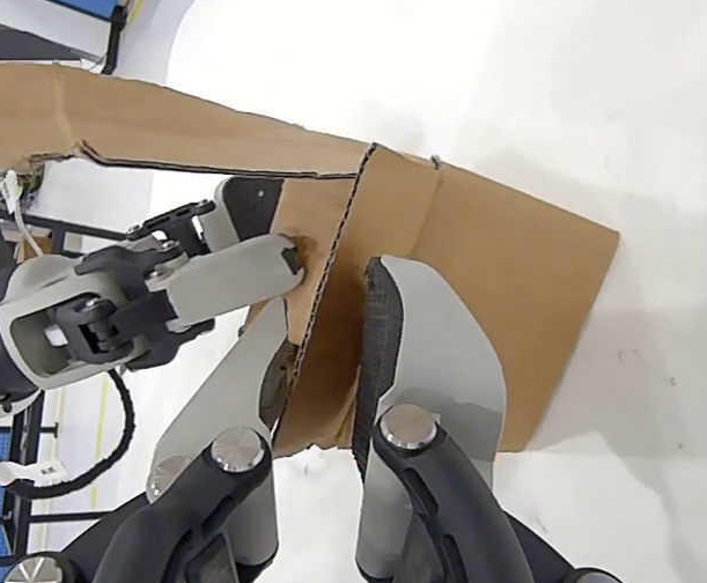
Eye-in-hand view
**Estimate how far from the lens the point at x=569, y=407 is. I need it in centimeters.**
18.4 cm

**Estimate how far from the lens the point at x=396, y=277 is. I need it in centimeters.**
11.2 cm

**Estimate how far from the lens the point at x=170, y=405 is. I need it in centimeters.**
49.5 cm

